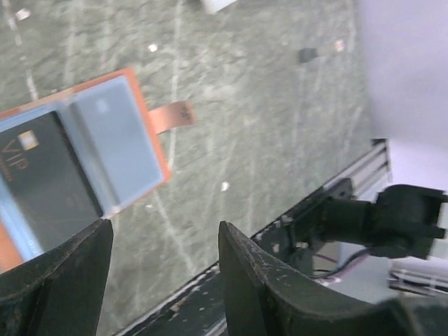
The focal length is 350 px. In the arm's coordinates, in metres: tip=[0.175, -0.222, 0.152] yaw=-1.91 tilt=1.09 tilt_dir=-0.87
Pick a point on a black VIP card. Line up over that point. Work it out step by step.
Black VIP card: pixel (40, 178)
Going straight down, the gripper lands at: (53, 212)
Gap right in the picture ~ -0.008 m
Gap up in the picture ~ 0.024 m
Picture right, in the arm's axes = (cos(yaw), sin(yaw)) = (cos(-1.91), sin(-1.91)) = (-0.333, -0.943)
Picture up, in the arm's axes = (-sin(yaw), cos(yaw)) = (0.943, -0.333)
Move = gap right * picture right + gap up * picture up = -0.008 * (-0.333, -0.943) + 0.024 * (0.943, -0.333) = (0.025, 0.000) m
New position = tip + move = (0.175, -0.222) + (0.025, 0.000) = (0.200, -0.222) m
Length of the move = sqrt(0.025**2 + 0.000**2) = 0.025 m
Lined up before the move (within 0.02 m)? 0.025 >= 0.02, so no
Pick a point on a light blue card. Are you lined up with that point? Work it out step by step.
Light blue card: pixel (117, 133)
Going straight down, the gripper lands at: (53, 212)
Gap right in the picture ~ 0.052 m
Gap up in the picture ~ 0.060 m
Picture right, in the arm's axes = (cos(yaw), sin(yaw)) = (cos(-1.91), sin(-1.91)) = (-0.333, -0.943)
Picture up, in the arm's axes = (-sin(yaw), cos(yaw)) = (0.943, -0.333)
Move = gap right * picture right + gap up * picture up = 0.052 * (-0.333, -0.943) + 0.060 * (0.943, -0.333) = (0.039, -0.069) m
New position = tip + move = (0.175, -0.222) + (0.039, -0.069) = (0.214, -0.291) m
Length of the move = sqrt(0.039**2 + (-0.069)**2) = 0.079 m
Lined up (within 0.02 m)? 0.079 >= 0.02, so no
